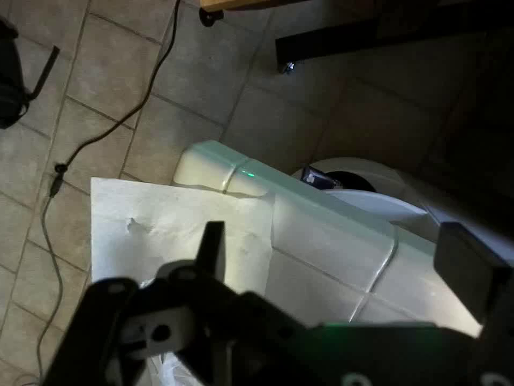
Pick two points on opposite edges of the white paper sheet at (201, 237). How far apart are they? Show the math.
True span ≈ 17.7 cm
Edge pixels: (91, 229), (270, 243)
Span in the image = √((270 − 91)² + (243 − 229)²) = 180 px
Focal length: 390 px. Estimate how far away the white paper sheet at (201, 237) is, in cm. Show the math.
Depth = focal length × true span ÷ span in the image = 390 × 17.7 ÷ 180 = 38.4 cm
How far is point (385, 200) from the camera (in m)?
0.696
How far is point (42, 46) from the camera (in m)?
1.507
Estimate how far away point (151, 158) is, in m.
1.474
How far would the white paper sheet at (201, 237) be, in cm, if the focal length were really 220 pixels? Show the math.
Depth = focal length × true span ÷ span in the image = 220 × 17.7 ÷ 180 = 21.6 cm
